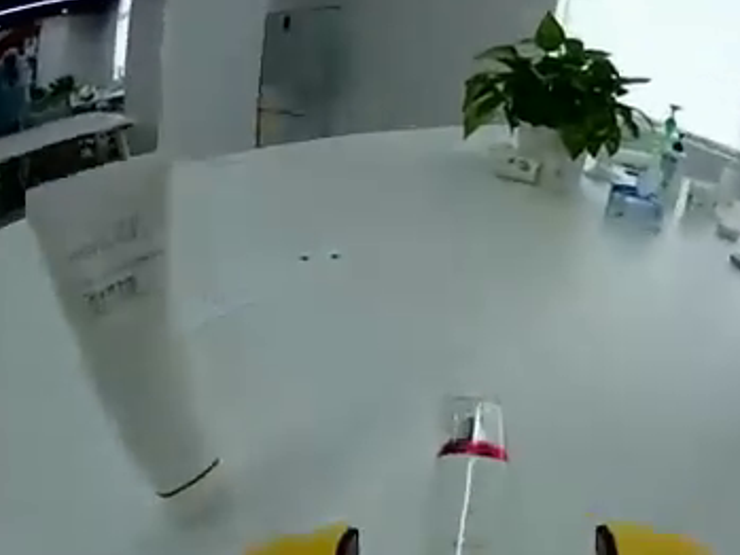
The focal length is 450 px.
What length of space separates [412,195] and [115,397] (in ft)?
2.04

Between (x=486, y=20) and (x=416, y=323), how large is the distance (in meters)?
2.40

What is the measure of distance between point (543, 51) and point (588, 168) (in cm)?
36.8

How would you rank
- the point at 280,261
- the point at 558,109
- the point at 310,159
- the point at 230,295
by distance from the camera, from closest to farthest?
the point at 230,295 < the point at 280,261 < the point at 558,109 < the point at 310,159

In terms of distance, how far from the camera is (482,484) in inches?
7.85

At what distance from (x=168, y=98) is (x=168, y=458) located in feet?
8.11

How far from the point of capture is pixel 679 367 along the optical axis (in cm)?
33.5

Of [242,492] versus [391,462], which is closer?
[242,492]

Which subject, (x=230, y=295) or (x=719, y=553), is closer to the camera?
(x=719, y=553)

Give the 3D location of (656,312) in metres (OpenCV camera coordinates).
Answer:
(0.318, 0.034, 0.428)

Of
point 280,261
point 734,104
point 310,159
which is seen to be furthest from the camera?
point 734,104

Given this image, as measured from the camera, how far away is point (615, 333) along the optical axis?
1.262 feet

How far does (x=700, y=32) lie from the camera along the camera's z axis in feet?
4.91

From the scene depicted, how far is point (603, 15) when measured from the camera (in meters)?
1.80

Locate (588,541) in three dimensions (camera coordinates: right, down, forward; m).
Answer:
(0.114, 0.145, 0.193)

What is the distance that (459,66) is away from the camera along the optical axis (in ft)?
7.80

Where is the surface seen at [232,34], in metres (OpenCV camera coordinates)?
(-0.860, -1.390, 2.239)

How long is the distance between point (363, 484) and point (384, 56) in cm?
287.3

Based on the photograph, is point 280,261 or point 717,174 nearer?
point 280,261

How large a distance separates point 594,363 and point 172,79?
2500 mm

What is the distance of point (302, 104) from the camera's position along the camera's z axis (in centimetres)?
308.6

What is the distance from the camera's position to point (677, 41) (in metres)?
1.59

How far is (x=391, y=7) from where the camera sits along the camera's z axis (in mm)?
2522
